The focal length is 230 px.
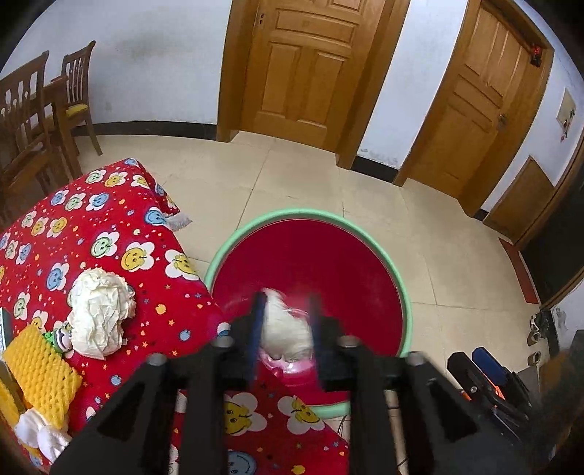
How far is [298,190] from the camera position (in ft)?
4.033

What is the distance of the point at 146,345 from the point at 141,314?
2.6cm

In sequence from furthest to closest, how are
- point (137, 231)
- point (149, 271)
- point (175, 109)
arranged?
point (175, 109) → point (137, 231) → point (149, 271)

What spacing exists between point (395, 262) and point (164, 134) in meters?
1.803

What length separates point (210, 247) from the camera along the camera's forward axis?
878 millimetres

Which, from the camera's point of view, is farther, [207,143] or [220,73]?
[207,143]

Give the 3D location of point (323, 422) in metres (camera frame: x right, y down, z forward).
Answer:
(0.026, 0.135, 0.126)

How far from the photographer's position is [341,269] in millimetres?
342

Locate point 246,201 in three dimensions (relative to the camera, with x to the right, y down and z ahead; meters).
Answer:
(-0.216, -0.203, 1.096)

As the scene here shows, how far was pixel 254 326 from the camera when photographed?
9.1 cm

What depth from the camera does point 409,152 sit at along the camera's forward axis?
131.9cm

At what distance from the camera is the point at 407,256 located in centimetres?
105.9

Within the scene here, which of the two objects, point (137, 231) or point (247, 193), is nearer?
point (137, 231)

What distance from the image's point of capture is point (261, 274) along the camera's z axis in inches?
13.31

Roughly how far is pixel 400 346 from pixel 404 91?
1.428 m

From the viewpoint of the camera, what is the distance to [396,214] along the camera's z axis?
1.283 m

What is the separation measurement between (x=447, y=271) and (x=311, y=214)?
118.0 centimetres
